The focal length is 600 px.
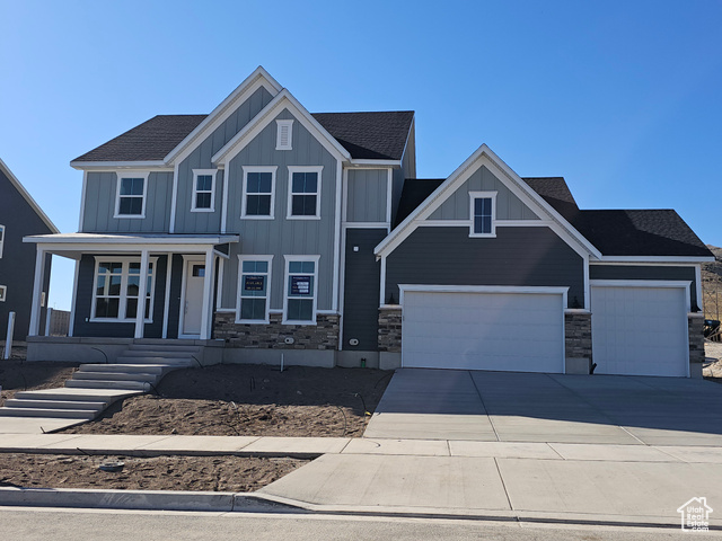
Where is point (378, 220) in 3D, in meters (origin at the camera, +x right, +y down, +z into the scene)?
(0.52, -1.49, 17.64)

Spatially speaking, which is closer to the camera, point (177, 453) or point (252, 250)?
point (177, 453)

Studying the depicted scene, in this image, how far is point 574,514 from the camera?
19.0 feet

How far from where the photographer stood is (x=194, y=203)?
60.1 ft

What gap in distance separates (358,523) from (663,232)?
49.4 ft

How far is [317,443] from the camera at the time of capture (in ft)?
29.8

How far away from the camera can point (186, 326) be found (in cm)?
1805

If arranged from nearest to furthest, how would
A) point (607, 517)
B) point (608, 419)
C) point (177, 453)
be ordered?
1. point (607, 517)
2. point (177, 453)
3. point (608, 419)

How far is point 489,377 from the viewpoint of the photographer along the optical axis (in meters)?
15.4

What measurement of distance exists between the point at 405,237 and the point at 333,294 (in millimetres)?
2649

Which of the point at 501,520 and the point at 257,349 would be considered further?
the point at 257,349

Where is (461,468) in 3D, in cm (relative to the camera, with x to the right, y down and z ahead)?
(127, 249, 751)

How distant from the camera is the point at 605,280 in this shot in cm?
1655

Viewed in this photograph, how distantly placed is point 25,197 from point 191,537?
25467 mm

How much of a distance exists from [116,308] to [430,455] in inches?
524

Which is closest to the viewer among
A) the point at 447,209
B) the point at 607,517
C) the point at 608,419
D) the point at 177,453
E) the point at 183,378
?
the point at 607,517

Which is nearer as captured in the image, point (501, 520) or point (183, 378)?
point (501, 520)

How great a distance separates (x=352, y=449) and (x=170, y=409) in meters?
4.54

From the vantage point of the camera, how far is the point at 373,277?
17438mm

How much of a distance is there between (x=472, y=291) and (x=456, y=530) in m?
11.5

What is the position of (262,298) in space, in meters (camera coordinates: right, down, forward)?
(-2.89, 0.81, 17.45)

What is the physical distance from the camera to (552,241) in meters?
16.5

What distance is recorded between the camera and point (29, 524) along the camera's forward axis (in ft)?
18.9
